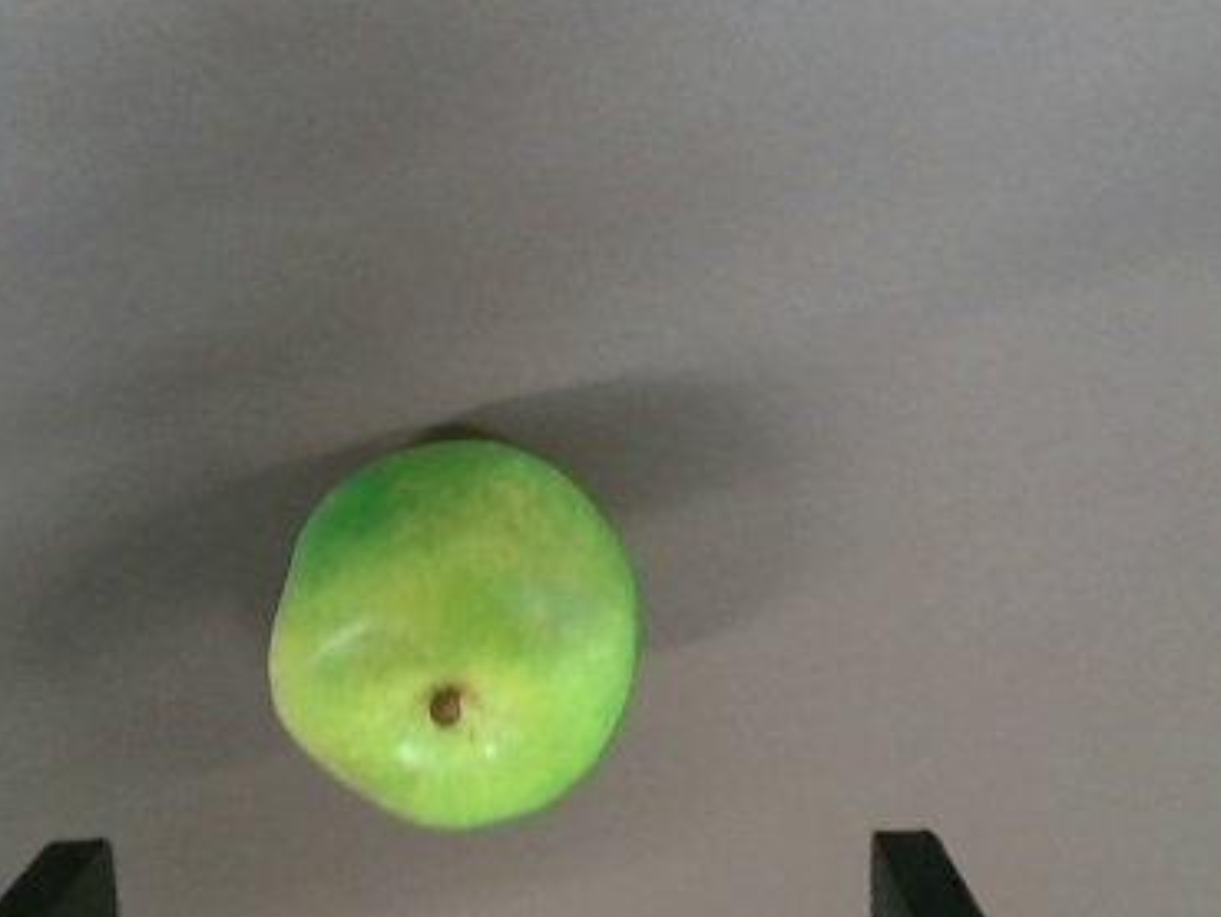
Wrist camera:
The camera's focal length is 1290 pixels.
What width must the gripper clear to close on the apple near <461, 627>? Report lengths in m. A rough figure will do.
0.08 m
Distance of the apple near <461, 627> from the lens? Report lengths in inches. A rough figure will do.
10 in
